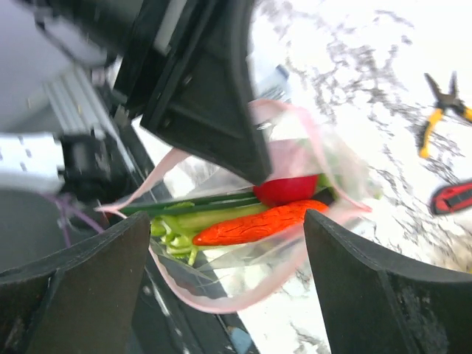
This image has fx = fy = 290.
Does reaching the orange-red chili near (254, 228) mean moving the hand left or right?
Right

After a 10 cm push forward along its pointing axis, is the end effector still shy of the orange-red chili near (254, 228)?
No

